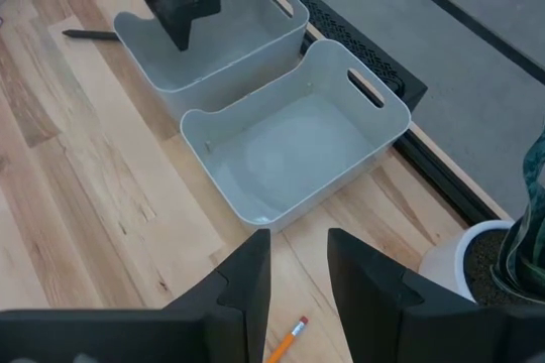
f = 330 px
> To reach the potted plant located at (512, 262) from the image centre, should the gripper move away from or towards the image's left edge?
Away from
> If this photo were flipped vertically, would the potted plant located at (512, 262) appear on the left or right side of the gripper?
Right
